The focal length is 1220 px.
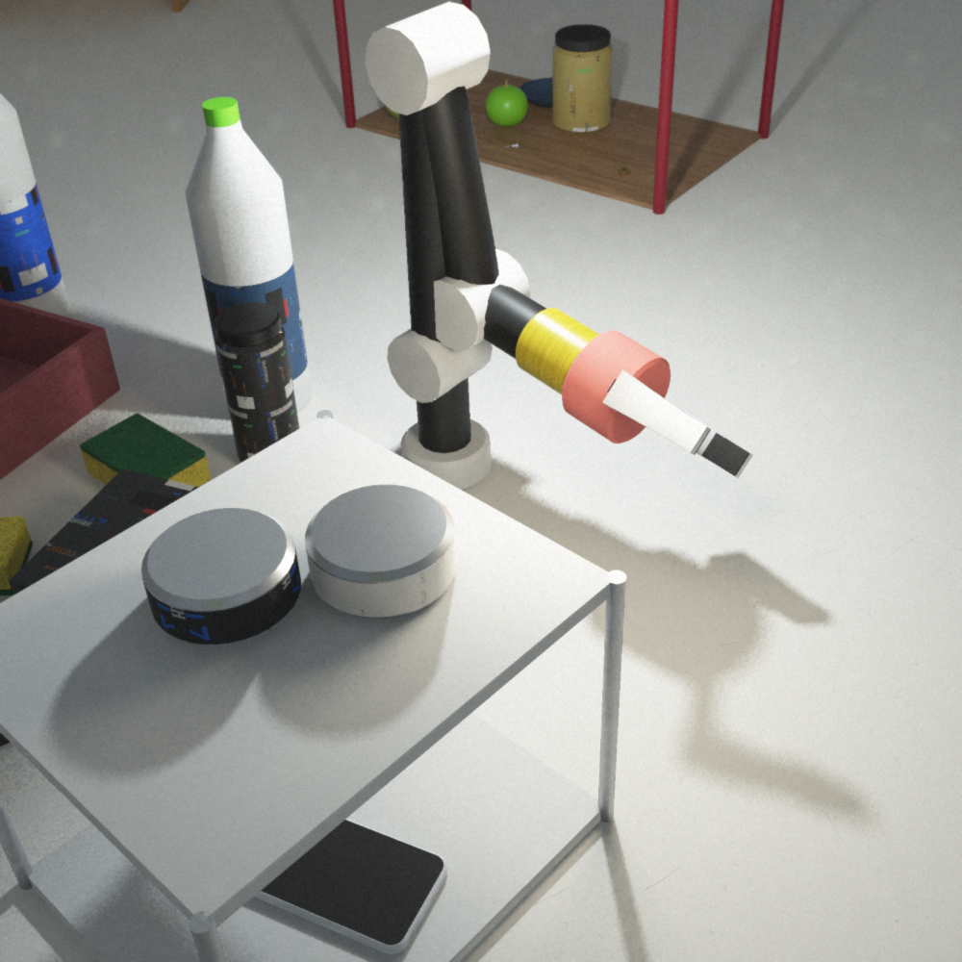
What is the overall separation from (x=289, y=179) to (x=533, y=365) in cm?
83.9

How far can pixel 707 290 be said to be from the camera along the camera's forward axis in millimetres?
1406

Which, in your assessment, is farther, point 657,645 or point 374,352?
point 374,352

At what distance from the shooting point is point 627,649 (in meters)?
0.96

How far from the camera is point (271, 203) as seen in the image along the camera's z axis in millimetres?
1101

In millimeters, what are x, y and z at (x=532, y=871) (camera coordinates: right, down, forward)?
(33, 253, 793)

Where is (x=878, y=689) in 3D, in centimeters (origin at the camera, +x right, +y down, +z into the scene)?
(30.0, 15.7, 92.1)

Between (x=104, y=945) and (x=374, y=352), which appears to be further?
(x=374, y=352)

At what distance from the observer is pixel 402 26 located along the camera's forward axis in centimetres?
87.8

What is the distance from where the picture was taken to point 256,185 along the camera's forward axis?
1087mm

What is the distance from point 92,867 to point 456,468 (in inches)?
18.28

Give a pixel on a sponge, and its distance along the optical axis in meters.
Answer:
(144, 453), 1.131 meters

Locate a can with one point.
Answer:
[381, 550]

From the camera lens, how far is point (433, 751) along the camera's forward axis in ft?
2.87

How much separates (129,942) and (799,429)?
29.79 inches

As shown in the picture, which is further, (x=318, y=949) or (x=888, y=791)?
(x=888, y=791)

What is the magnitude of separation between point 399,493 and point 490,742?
0.25 m

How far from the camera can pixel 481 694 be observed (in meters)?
0.64

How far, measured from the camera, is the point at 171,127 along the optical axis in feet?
6.07
